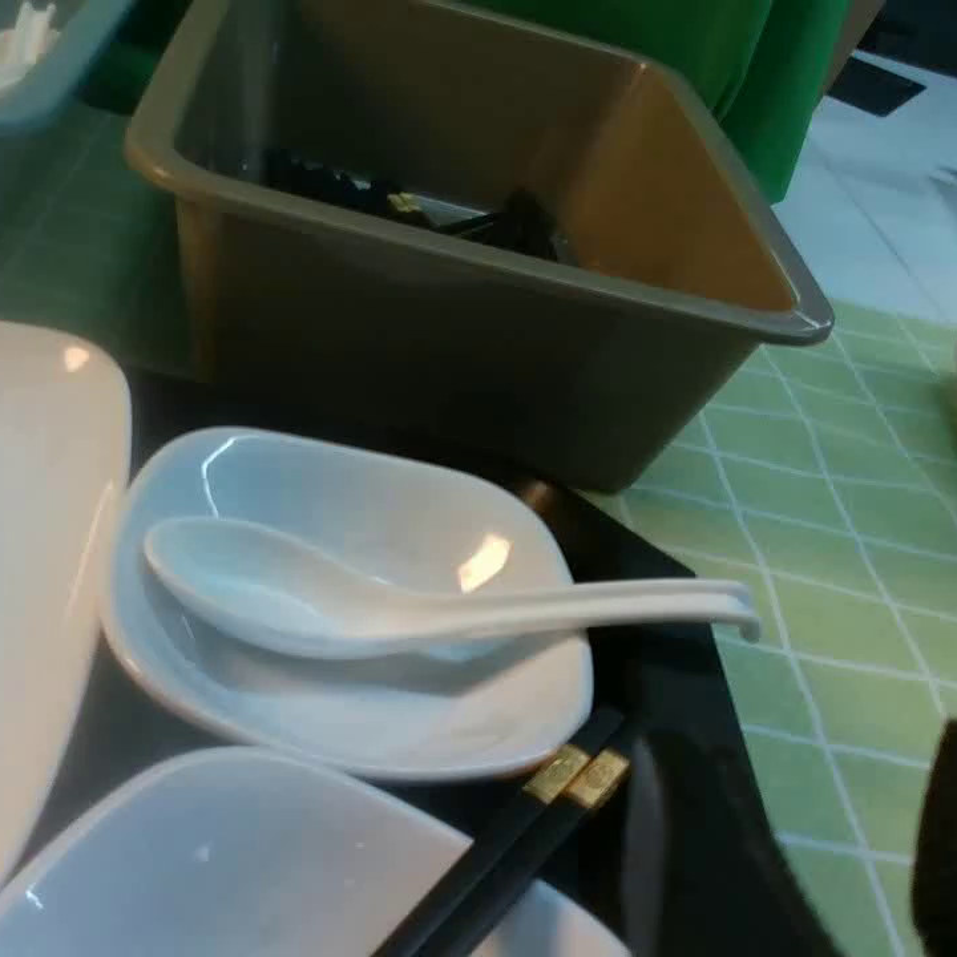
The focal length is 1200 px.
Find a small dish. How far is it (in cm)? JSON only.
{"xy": [243, 855], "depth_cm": 25.2}
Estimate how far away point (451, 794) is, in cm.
28.1
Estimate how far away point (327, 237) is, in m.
0.36
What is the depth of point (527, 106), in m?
0.59
